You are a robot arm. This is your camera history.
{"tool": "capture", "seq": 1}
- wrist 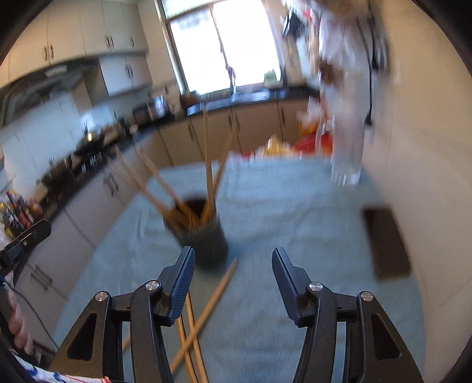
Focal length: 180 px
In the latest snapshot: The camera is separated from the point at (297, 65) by 125.0 cm.
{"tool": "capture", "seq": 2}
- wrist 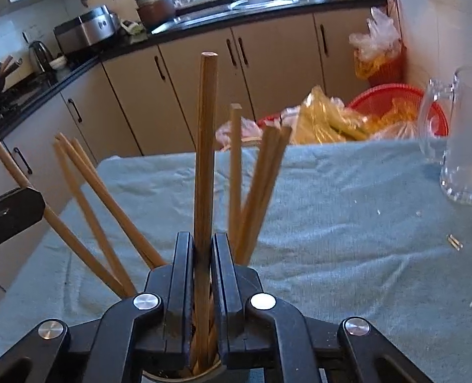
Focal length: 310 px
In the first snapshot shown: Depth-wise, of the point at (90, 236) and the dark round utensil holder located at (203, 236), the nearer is the dark round utensil holder located at (203, 236).
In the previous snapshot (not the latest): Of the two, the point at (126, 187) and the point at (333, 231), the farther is the point at (126, 187).
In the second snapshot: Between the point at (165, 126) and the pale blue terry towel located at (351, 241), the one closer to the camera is the pale blue terry towel located at (351, 241).
